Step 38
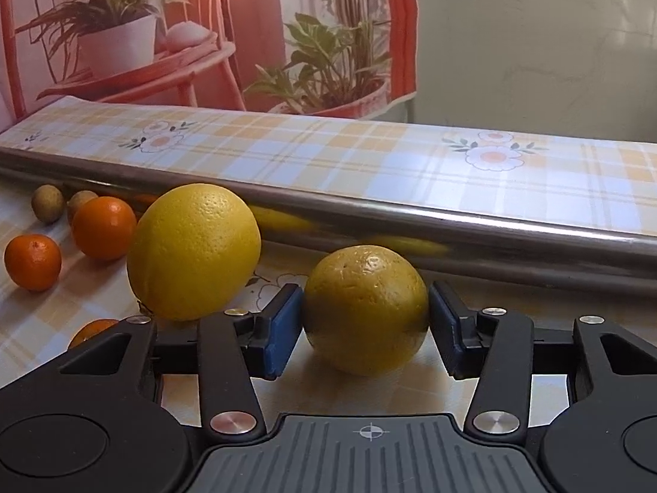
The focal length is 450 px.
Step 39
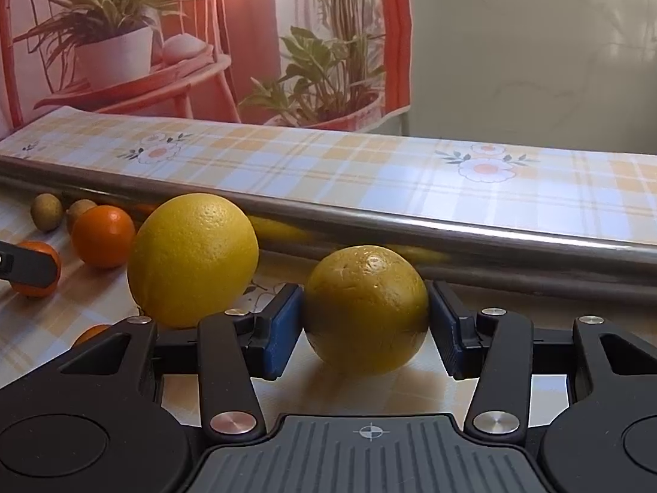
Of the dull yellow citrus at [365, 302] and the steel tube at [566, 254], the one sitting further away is the steel tube.
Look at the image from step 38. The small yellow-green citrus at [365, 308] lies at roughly 4.7 in from the camera.
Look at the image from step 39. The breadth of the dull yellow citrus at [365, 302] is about 1.4 in.
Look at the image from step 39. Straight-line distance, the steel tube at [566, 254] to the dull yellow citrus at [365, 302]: 3.9 in.
